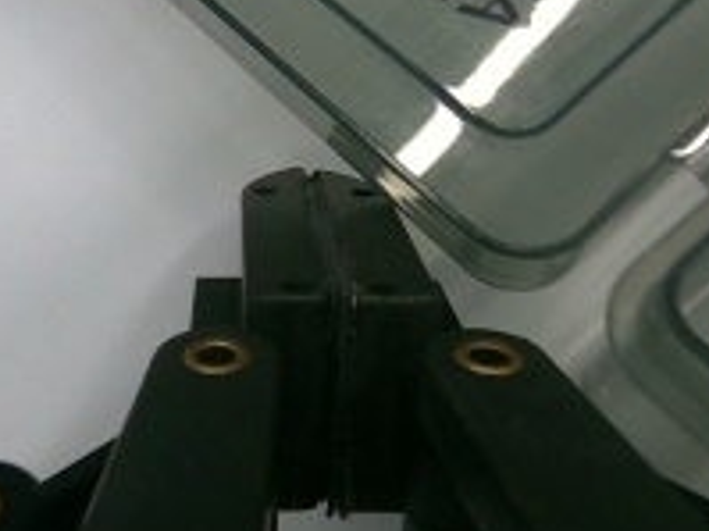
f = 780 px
Question: What's the camera's distance to the point at (272, 187) in cm? Reply in plain English.
Answer: I'd say 11.9 centimeters.

Question: What's the distance to the point at (365, 479) from the camera position in cm? Reply in plain English.
Answer: 8.8 centimeters or so.

Question: Work out how much farther the point at (122, 236) lies from the camera than the point at (539, 411) does. (in cm) Reply in plain English.
Answer: That's about 4.4 centimeters.

Question: Tell me how far into the scene the point at (183, 244) sits, measured from the camera. (in cm) Reply in plain English.
Answer: It's 11.5 centimeters away.

Question: please estimate depth for the point at (276, 155)
(in cm) Reply in plain English.
Answer: Approximately 11.6 centimeters.

Question: is the point at (130, 1) further away than 30 centimeters from cam
Answer: No.

Question: I need the actual distance from the point at (365, 479) to the point at (183, 244), not the on-screen one. (in cm) Reply in plain English.
Answer: Straight line: 4.7 centimeters.

